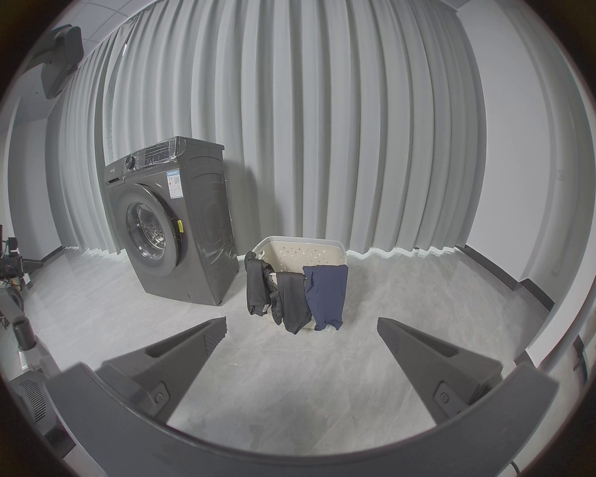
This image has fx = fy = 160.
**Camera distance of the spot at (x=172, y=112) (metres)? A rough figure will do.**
Looks like 0.80 metres.

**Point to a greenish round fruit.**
I'd need a view that shows the greenish round fruit, and this one doesn't.

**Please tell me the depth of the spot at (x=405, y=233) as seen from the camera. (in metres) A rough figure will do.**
The camera is 1.22 metres from the spot at (x=405, y=233).

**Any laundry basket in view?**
yes

